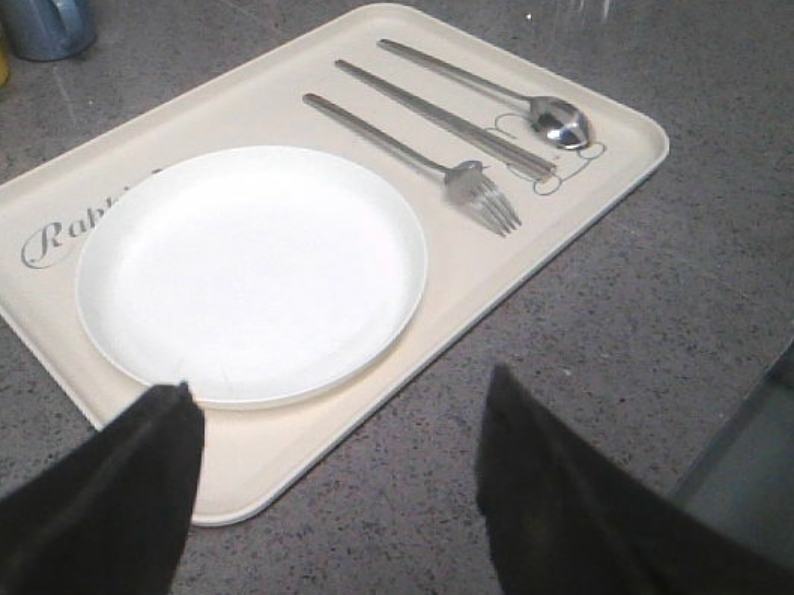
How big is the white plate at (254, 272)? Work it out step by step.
Physical size: about 18.1 cm
Edge pixels: (77, 277), (424, 277)
Apparent size = 424 - 77 = 347 px
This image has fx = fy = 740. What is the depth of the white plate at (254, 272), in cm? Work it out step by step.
Distance = focal length * physical size / apparent size = 740 * 18.1 / 347 = 38.6 cm
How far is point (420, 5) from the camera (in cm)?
61.0
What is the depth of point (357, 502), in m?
0.319
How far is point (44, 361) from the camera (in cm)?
35.6
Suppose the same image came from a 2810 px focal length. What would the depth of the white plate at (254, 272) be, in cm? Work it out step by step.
Distance = focal length * physical size / apparent size = 2810 * 18.1 / 347 = 146.6 cm
